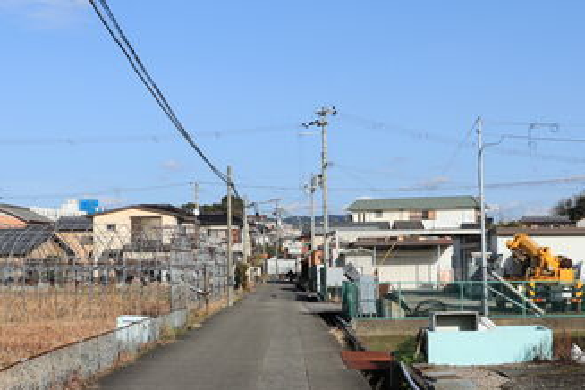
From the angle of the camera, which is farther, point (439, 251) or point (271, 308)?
point (439, 251)

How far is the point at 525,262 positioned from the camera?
3614 centimetres

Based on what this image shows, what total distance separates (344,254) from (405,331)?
28388 millimetres

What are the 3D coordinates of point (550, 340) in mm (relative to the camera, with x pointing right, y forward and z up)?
(5515, 18681, -3128)

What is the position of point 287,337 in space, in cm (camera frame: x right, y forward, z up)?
(-17, 2740, -449)

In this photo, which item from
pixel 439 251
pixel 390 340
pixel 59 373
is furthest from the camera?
pixel 439 251

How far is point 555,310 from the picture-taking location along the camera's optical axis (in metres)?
29.8

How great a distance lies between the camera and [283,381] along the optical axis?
16656 mm

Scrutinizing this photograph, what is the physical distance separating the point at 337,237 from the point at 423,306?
136 feet

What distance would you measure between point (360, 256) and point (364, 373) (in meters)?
35.7

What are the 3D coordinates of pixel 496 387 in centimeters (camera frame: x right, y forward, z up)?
(354, 1507, -334)

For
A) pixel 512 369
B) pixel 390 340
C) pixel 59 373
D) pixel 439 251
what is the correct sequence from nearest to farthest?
1. pixel 59 373
2. pixel 512 369
3. pixel 390 340
4. pixel 439 251

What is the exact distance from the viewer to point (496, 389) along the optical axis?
1486cm

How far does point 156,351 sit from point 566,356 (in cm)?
1020

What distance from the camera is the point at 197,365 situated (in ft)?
63.0

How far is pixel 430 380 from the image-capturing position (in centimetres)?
1552

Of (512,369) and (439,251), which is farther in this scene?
(439,251)

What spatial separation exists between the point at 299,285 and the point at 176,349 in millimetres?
53556

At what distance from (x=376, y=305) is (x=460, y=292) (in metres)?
2.84

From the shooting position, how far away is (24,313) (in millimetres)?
32497

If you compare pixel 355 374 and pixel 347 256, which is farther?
pixel 347 256

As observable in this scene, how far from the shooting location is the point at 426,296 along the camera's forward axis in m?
31.7

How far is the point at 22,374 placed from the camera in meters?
12.0
